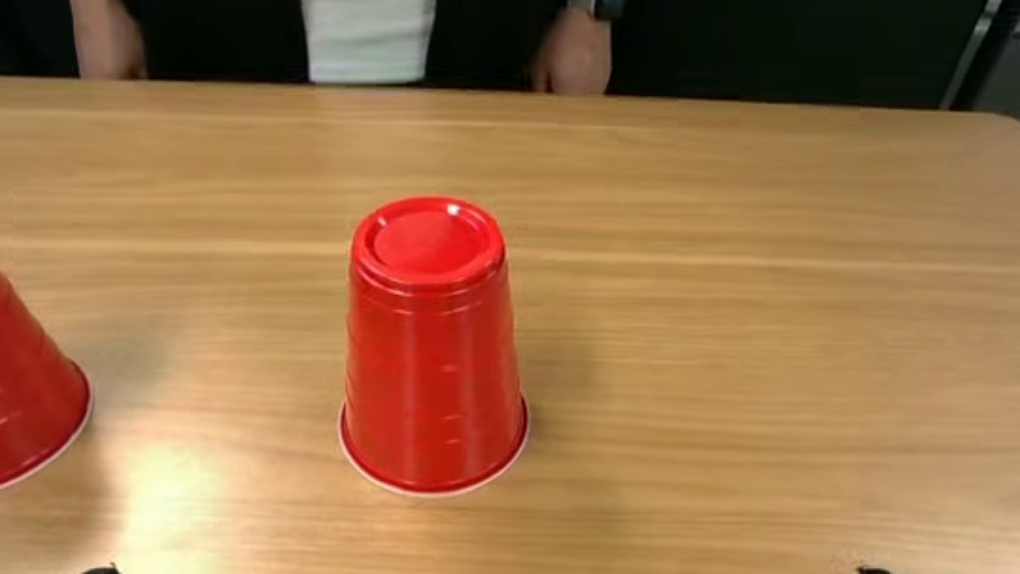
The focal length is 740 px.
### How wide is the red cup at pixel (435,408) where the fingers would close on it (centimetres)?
7.3

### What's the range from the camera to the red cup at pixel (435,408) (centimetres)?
31.5

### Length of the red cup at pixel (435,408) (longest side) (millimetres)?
136

